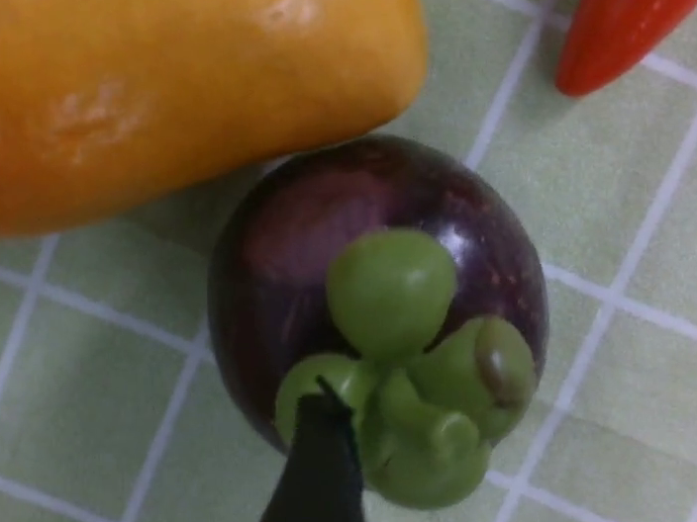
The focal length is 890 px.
> Is the spot at pixel column 642, row 507 farther from the camera than the spot at pixel column 103, row 157, or is it the other way around?
Of the spot at pixel column 642, row 507 and the spot at pixel column 103, row 157, the one with the larger depth is the spot at pixel column 642, row 507.
> Is the spot at pixel column 247, row 354 farther from the camera than the spot at pixel column 595, row 146, or is it the other way around?
Of the spot at pixel column 247, row 354 and the spot at pixel column 595, row 146, the one with the larger depth is the spot at pixel column 595, row 146.
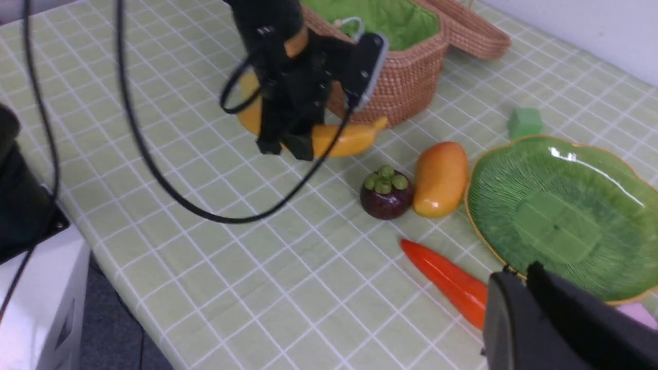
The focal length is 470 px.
> Is the spot at pixel column 408, row 249 farther from the camera than the spot at pixel column 378, row 139, or is it the other way around?
Of the spot at pixel column 408, row 249 and the spot at pixel column 378, row 139, the one with the larger depth is the spot at pixel column 378, row 139.
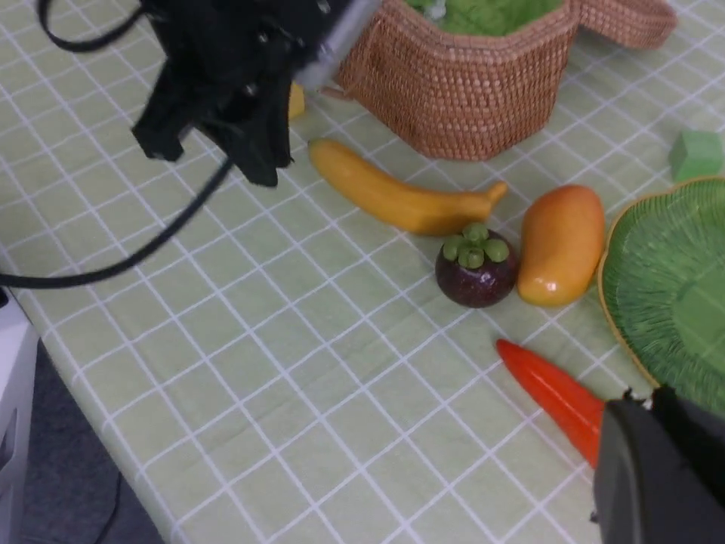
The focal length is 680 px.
> Is the spot at pixel column 451, row 403 farther from the camera than the spot at pixel column 45, row 395, or is it the other way around?
Of the spot at pixel column 451, row 403 and the spot at pixel column 45, row 395, the one with the larger depth is the spot at pixel column 45, row 395.
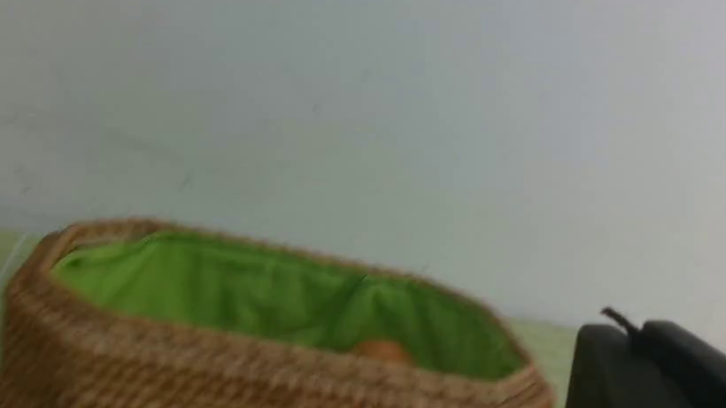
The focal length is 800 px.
> Is the spot at pixel column 481, row 234 farther from the camera than the spot at pixel column 86, row 73, or is it the other way around?
Of the spot at pixel column 481, row 234 and the spot at pixel column 86, row 73, the one with the larger depth is the spot at pixel column 481, row 234.
